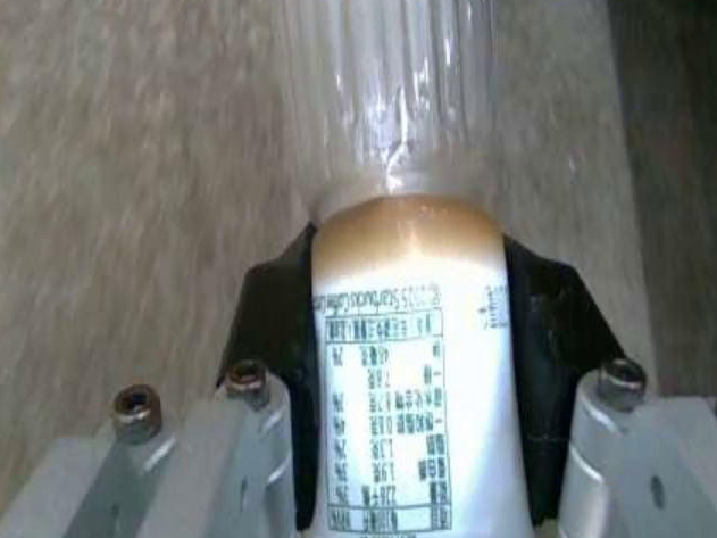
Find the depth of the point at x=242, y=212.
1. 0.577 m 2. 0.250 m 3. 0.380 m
2. 0.250 m
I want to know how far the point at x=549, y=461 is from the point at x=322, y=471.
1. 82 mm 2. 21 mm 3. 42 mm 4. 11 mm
3. 42 mm
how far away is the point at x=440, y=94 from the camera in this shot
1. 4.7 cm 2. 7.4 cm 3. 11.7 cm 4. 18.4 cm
3. 11.7 cm
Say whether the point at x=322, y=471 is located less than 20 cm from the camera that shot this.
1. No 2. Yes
2. Yes
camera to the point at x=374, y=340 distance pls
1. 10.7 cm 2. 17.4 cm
1. 10.7 cm
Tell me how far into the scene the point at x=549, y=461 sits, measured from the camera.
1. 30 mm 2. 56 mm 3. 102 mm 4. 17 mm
3. 102 mm
